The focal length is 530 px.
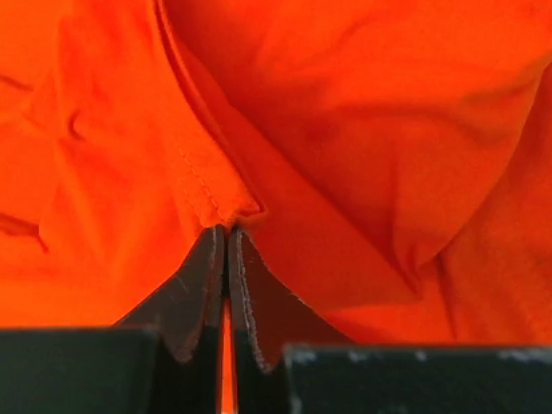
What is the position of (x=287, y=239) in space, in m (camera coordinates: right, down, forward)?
(0.003, 0.011, 0.179)

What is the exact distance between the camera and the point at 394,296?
191 millimetres

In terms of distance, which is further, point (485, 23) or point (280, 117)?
point (280, 117)

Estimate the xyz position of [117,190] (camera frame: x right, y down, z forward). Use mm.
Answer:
(-72, -7, 233)

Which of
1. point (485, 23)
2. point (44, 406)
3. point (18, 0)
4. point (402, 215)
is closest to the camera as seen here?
point (44, 406)

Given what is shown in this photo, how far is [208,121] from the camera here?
17.6 cm

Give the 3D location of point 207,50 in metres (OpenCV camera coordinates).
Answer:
(-0.028, -0.063, 0.207)

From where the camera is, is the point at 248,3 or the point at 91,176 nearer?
the point at 248,3

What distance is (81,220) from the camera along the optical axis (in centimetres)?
23.8

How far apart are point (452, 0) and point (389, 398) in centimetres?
16.1

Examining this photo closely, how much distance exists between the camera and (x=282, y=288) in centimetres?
10.0

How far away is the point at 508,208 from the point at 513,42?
0.182ft

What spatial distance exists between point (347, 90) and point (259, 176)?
4.4cm

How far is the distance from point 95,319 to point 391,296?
0.465 ft

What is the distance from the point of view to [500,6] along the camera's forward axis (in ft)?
0.53

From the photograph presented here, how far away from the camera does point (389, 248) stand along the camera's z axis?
19.4 cm

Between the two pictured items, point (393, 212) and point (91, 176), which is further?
point (91, 176)

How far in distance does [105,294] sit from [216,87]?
0.12 meters

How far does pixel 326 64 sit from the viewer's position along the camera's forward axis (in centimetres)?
18.6

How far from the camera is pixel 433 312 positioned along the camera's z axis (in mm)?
196

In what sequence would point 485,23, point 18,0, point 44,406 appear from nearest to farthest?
1. point 44,406
2. point 485,23
3. point 18,0

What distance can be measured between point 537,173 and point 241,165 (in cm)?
9.7

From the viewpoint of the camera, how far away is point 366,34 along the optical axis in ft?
0.59
